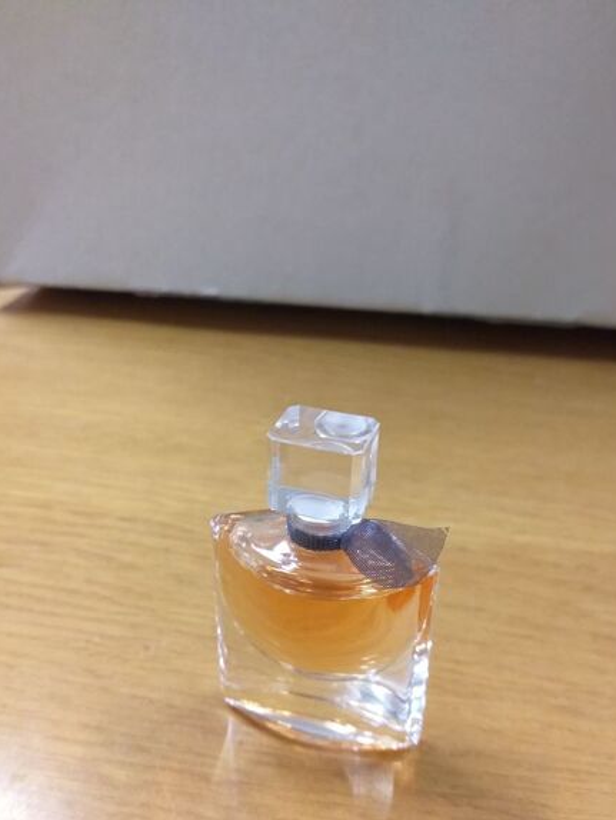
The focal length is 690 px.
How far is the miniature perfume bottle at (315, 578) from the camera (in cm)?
10.7
